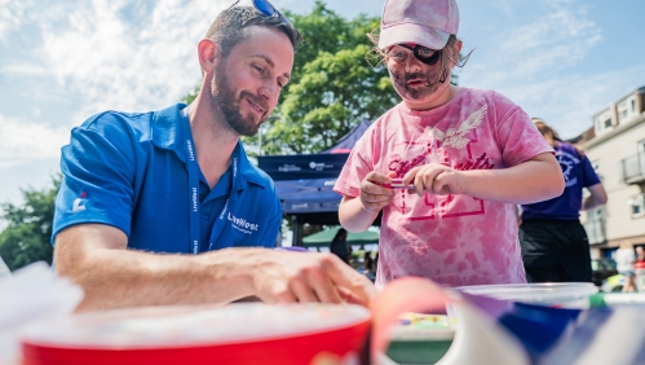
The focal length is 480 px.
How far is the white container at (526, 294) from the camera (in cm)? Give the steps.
Edge pixels: (456, 289), (598, 289)
Physical size ≈ 19.5 cm
Size in pixels = 598 - 456 = 142 px
Depth = focal length · physical size / size in pixels = 480 · 19.5 / 142 = 65.9 cm
